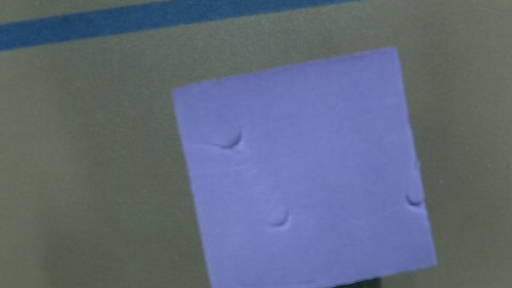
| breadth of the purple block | 60 millimetres. |
